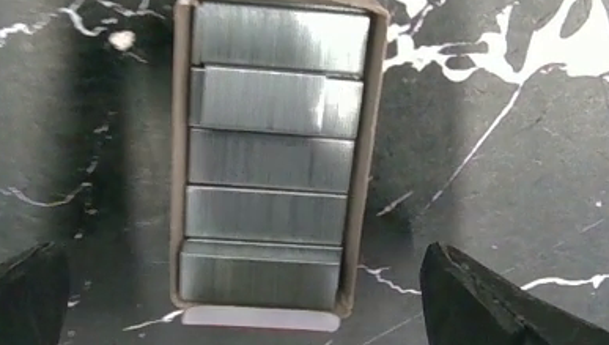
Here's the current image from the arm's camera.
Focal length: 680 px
Q1. Work out how far the spot at (260,159) is from the camera's viewpoint.
a: 0.29 meters
b: 0.14 meters
A1. b

Q2. At what distance from the camera does the spot at (468,125) appear?
a: 0.24 meters
b: 0.15 meters
c: 0.10 meters
A2. b

Q3. Can you tell me which is farther away, the spot at (71,43) or the spot at (358,267)?
a: the spot at (358,267)
b: the spot at (71,43)
A3. a

Q4. What is the distance between the spot at (71,43) and the spot at (247,166), measured point to point?
a: 0.04 meters
b: 0.02 meters
A4. a

Q5. Range to the spot at (452,2)?
a: 0.14 meters
b: 0.20 meters
c: 0.40 meters
d: 0.28 meters
A5. a

Q6. In this picture, how far from the camera is the spot at (247,166)?
a: 0.14 meters
b: 0.22 meters
A6. a

Q7. Range to the spot at (532,59)?
a: 0.07 meters
b: 0.15 meters
A7. b

